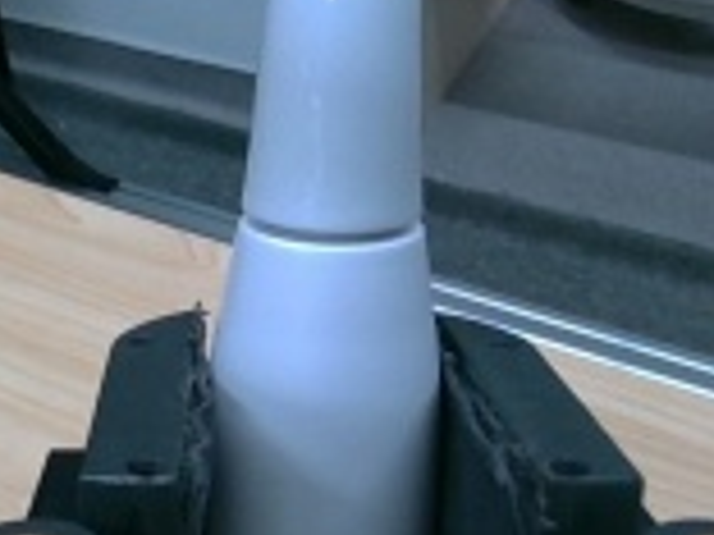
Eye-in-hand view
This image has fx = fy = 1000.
Does the white handle seen at x=313, y=473 sit beyond the 5 centimeters mark from the camera?
(a) No (b) Yes
b
Depth to the point at x=643, y=395, please.
(a) 61 centimeters (b) 43 centimeters
b
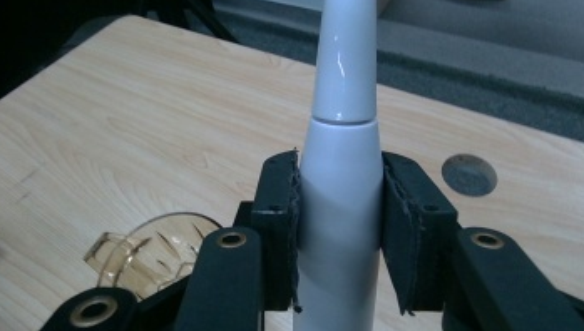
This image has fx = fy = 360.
Does the point at x=526, y=144 sit beyond the 25 centimeters mark from the camera?
(a) Yes (b) No
a
Depth to the grey round plug seen at x=469, y=174, please.
(a) 33 centimeters (b) 66 centimeters
a
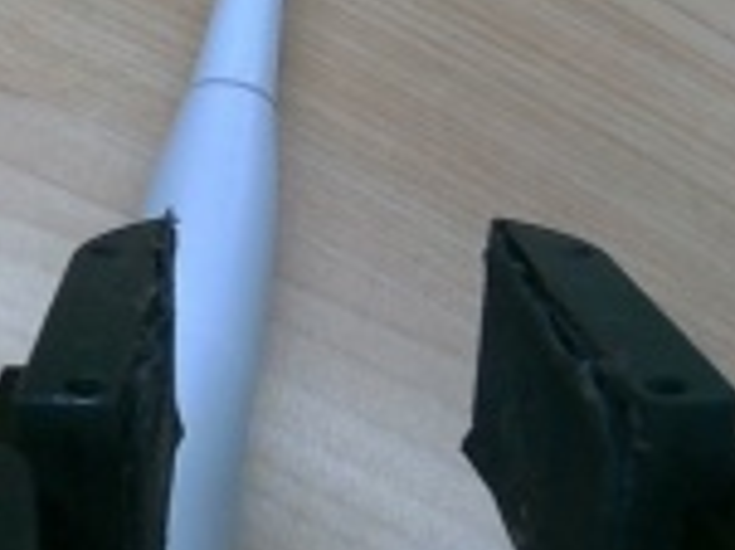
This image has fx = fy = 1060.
Does the white electric toothbrush seen at x=231, y=143 sit beyond the 10 centimeters mark from the camera?
(a) No (b) Yes
b
Depth to the point at x=94, y=333, please.
(a) 69 centimeters (b) 34 centimeters (c) 8 centimeters (d) 16 centimeters
c
